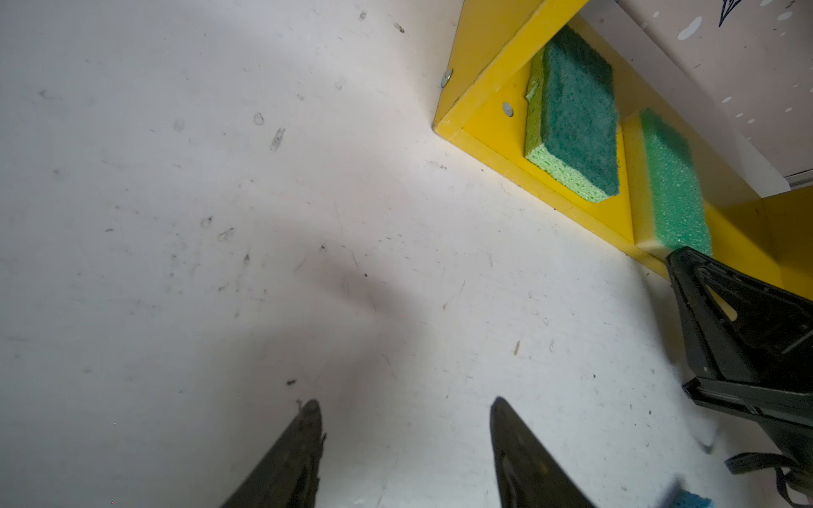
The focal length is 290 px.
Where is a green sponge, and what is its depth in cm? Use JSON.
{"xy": [670, 225], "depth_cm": 20.9}
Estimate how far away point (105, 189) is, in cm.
9.7
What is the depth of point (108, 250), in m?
0.09
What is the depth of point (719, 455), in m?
0.23
